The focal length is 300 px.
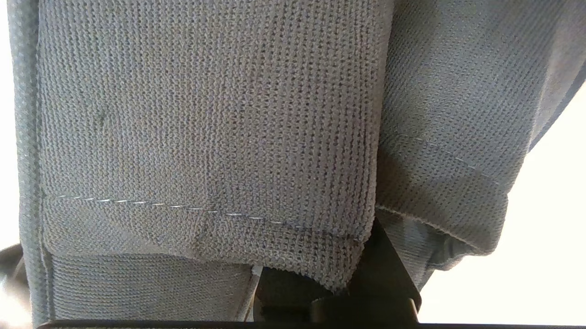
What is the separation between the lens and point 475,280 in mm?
420

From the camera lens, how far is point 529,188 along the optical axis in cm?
36.1

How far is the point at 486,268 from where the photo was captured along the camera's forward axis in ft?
1.343
